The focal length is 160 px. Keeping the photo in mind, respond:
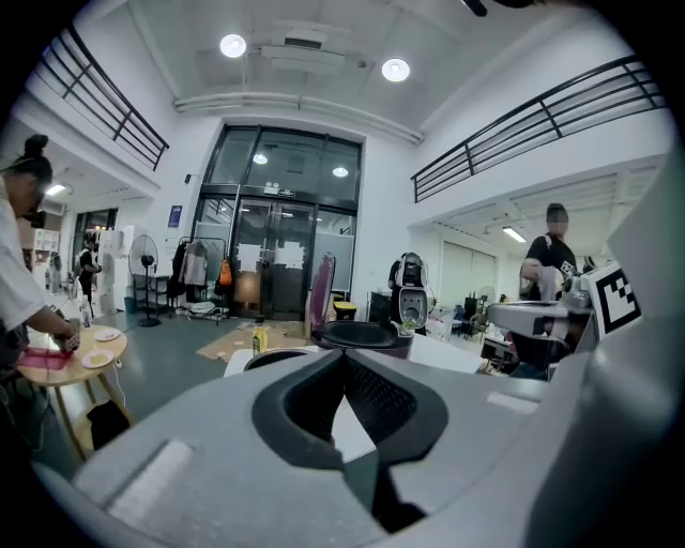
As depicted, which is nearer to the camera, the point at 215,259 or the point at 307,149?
the point at 215,259

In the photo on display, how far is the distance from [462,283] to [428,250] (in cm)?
165.2

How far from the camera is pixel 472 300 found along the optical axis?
12.188 ft

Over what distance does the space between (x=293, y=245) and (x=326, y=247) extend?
27.28 inches

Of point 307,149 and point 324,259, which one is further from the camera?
point 307,149

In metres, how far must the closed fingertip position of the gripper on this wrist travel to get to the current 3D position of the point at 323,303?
0.376

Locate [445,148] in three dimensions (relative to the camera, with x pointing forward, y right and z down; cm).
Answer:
(250.7, 218.0, -256.2)

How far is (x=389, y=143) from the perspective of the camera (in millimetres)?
3383

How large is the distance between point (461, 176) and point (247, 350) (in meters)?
3.676

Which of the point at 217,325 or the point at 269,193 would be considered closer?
the point at 217,325

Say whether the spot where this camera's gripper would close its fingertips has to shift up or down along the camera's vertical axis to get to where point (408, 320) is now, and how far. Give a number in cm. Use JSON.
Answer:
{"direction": "down", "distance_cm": 27.0}

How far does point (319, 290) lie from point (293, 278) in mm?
2867

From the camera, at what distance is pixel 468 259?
4.078 meters

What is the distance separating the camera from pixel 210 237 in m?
2.757

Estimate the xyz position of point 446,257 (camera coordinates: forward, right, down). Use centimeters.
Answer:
(384.5, 282.9, -38.1)

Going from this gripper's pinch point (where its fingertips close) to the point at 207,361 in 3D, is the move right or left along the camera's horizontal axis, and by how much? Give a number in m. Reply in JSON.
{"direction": "left", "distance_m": 1.490}

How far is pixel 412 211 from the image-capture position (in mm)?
3307

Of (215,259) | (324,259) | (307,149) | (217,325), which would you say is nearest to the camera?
(324,259)

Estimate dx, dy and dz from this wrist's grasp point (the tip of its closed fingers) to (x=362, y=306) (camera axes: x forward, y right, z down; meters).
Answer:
(3.169, 0.443, 0.670)

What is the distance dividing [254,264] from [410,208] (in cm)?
358.8

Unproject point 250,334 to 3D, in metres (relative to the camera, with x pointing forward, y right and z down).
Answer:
(2.275, -1.412, 0.994)

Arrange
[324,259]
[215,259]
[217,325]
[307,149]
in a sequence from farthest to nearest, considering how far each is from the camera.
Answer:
[307,149] > [215,259] > [217,325] > [324,259]

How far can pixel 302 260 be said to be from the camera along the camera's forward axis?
3.232m

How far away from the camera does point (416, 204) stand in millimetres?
3178

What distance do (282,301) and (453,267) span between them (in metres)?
4.401

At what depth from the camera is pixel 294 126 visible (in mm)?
2989

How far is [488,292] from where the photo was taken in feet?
13.332
